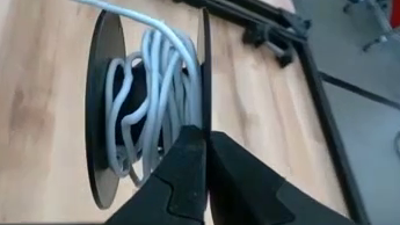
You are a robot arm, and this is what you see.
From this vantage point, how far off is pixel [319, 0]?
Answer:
292.2 cm
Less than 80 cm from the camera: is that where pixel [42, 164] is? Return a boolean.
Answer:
true
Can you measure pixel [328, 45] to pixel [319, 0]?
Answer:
50.0 cm
